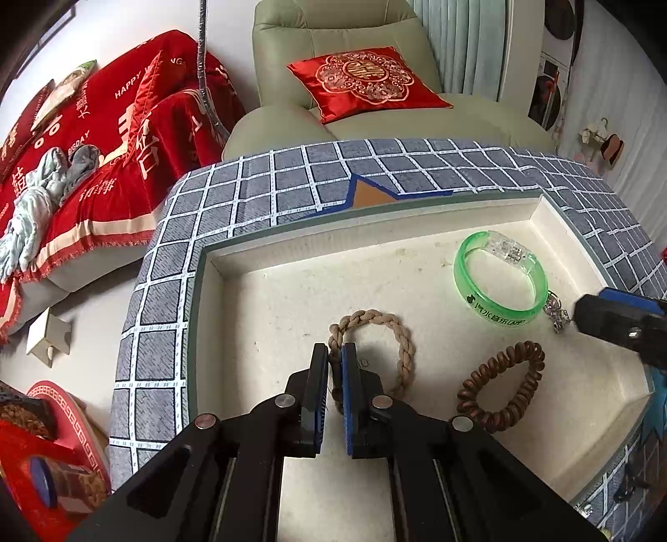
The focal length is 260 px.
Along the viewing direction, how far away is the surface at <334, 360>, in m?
The surface at <334, 360> lies at roughly 0.130 m from the camera.

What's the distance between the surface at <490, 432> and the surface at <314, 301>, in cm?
As the crow flies, the surface at <490, 432> to the surface at <314, 301> is 12.7 cm.

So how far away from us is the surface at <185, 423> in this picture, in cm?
The surface at <185, 423> sits 12.2 cm from the camera.

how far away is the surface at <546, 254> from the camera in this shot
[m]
From the lens, the surface at <546, 254> is about 0.171 m away.

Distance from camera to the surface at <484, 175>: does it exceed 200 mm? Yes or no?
yes

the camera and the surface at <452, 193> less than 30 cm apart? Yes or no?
yes

